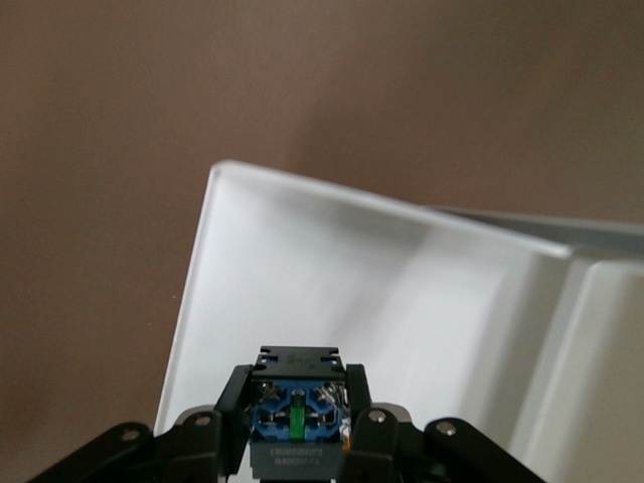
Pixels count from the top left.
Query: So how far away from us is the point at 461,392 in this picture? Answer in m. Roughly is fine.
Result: 0.28 meters.
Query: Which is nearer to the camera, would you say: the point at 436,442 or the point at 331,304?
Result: The point at 436,442.
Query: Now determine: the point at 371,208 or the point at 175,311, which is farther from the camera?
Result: The point at 175,311.
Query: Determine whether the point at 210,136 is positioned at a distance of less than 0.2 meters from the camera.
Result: No.
